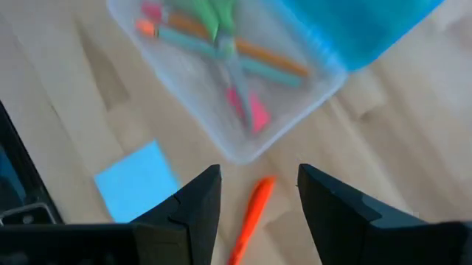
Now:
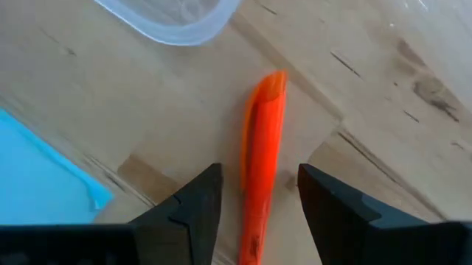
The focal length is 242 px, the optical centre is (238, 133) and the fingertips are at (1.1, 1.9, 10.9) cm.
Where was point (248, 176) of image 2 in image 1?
[244, 222]
